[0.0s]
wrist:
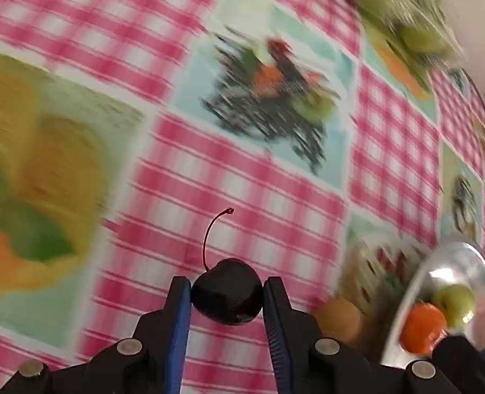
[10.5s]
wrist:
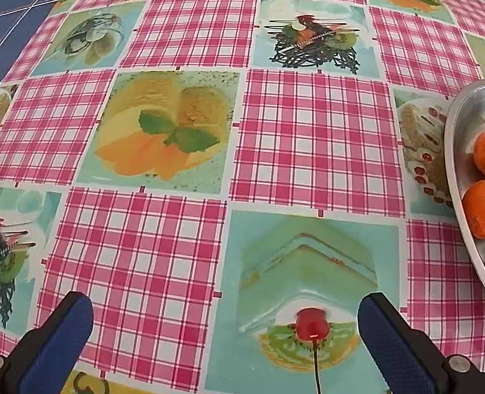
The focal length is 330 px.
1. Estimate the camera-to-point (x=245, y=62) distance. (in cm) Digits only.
27.0
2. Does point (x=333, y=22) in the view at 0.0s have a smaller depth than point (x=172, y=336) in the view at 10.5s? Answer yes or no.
No
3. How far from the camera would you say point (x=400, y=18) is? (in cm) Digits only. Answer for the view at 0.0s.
25.7
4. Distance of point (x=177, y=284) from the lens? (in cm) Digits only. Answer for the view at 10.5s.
19.4
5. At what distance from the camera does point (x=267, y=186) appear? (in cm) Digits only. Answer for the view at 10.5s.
21.9
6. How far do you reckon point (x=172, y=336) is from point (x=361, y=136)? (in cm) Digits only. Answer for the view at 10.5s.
19.4
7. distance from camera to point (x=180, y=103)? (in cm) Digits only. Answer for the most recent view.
25.4
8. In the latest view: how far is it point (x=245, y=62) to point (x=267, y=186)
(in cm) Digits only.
12.4
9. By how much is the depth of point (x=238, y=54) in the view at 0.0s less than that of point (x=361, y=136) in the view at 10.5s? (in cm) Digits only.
5.1
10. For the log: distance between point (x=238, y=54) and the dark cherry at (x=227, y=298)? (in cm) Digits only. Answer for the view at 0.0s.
14.0
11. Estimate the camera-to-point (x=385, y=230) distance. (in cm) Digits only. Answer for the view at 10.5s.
20.2
